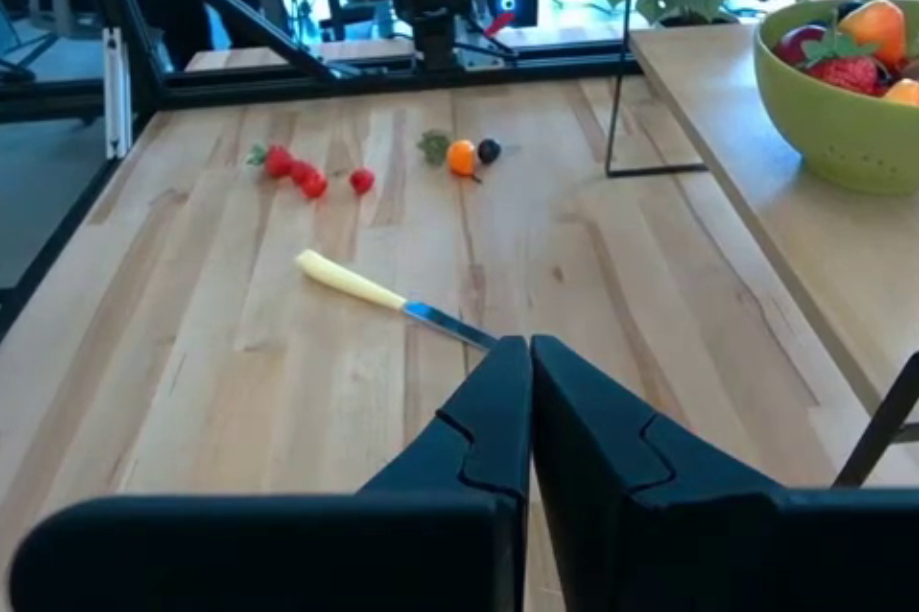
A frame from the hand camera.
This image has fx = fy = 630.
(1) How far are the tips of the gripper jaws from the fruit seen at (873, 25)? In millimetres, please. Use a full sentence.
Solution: From the fingertips, the distance to the fruit seen at (873, 25) comes to 304 mm.
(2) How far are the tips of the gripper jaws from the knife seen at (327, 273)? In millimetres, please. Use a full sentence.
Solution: From the fingertips, the distance to the knife seen at (327, 273) comes to 428 mm.
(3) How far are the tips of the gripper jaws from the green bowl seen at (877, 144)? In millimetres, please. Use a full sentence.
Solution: From the fingertips, the distance to the green bowl seen at (877, 144) comes to 266 mm.
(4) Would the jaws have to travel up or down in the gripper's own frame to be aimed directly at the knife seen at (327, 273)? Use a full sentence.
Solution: For pointing at the knife seen at (327, 273), the required vertical shift in the end effector's frame is down.
